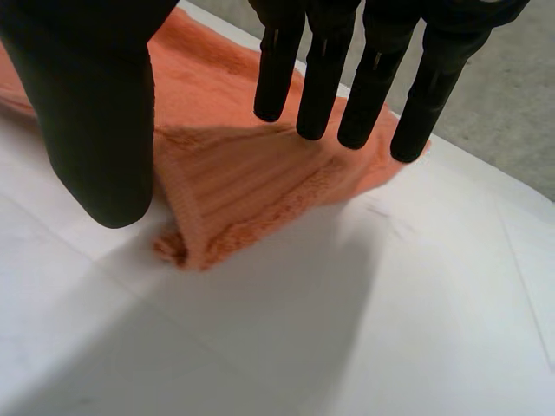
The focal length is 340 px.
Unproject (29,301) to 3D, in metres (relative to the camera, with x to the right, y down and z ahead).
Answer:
(-0.075, 0.030, 0.104)

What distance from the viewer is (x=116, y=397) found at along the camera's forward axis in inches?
3.74

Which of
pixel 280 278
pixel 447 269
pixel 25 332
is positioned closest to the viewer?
pixel 25 332

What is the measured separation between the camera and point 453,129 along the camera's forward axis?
1.744 feet

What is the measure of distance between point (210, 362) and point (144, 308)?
2.9 centimetres

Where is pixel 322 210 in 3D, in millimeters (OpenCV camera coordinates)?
(29, 3, 211)

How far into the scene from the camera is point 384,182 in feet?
0.937

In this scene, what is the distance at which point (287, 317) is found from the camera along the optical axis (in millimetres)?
140

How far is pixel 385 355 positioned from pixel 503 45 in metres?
0.496

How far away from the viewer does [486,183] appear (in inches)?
16.67

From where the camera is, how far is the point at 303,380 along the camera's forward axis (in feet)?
0.402

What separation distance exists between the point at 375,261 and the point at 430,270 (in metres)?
0.043

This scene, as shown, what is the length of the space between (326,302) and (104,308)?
0.300 ft

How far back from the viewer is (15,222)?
0.120 metres

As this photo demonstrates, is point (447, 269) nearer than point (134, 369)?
No

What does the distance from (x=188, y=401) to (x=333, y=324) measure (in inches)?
2.72

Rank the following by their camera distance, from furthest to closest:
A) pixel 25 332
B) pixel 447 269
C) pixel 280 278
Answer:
1. pixel 447 269
2. pixel 280 278
3. pixel 25 332

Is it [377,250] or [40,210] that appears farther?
[377,250]

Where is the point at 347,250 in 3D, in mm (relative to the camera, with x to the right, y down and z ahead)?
(41, 25, 192)

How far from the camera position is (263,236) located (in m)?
0.168

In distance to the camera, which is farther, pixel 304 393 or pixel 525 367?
pixel 525 367

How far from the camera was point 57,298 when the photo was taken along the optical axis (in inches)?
4.25

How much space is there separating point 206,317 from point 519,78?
1.804ft
